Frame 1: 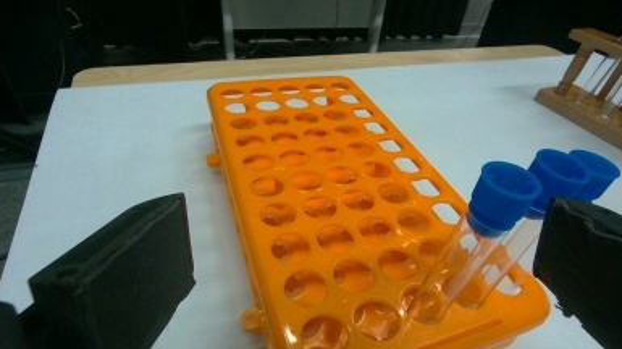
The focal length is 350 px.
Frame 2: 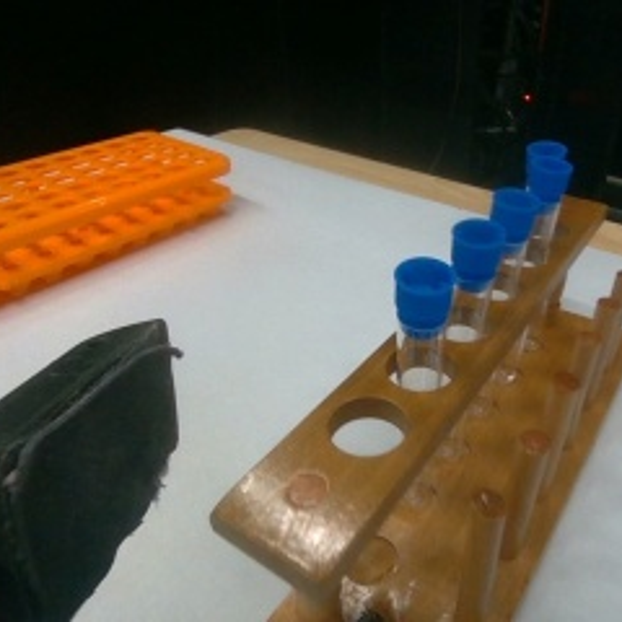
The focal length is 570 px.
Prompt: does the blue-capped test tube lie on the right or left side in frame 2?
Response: right

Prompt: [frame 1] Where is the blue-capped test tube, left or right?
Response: right

